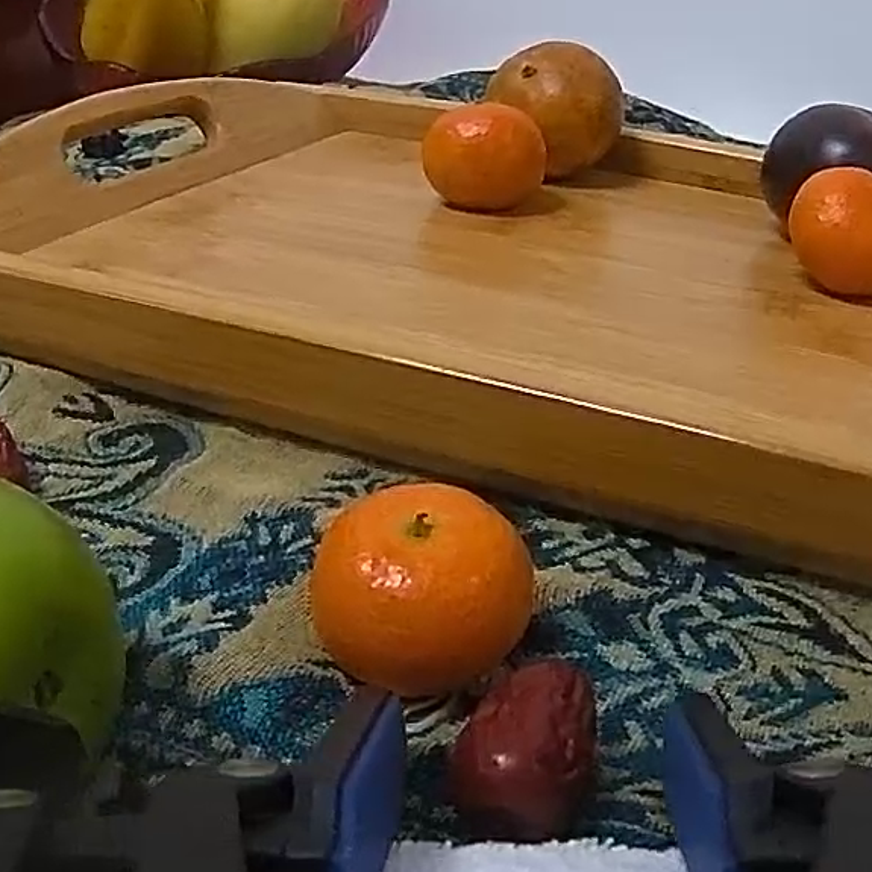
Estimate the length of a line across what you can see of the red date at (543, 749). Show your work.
Physical span ≈ 2.1 cm
Edges: (451, 749), (596, 749)
Span in pixels = 596 − 451 = 145 px
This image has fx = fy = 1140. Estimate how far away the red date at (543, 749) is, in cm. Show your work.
Depth = focal length × physical span ÷ span in pixels = 1140 × 2.1 ÷ 145 = 16.5 cm
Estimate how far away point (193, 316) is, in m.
0.241
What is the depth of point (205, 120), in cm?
42.4
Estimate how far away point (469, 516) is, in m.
0.186
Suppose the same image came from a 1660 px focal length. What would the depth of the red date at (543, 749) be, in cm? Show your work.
Depth = focal length × physical span ÷ span in pixels = 1660 × 2.1 ÷ 145 = 24.0 cm
